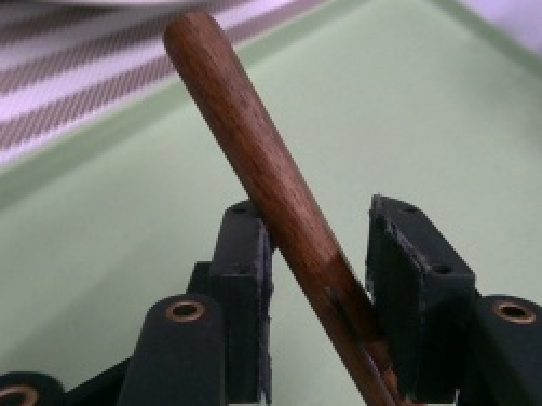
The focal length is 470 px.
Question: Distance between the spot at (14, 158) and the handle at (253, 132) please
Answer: 0.112 meters

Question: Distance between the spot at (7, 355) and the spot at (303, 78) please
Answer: 0.179 meters

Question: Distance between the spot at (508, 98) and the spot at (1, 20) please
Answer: 0.293 meters

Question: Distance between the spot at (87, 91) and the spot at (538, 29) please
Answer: 0.392 meters

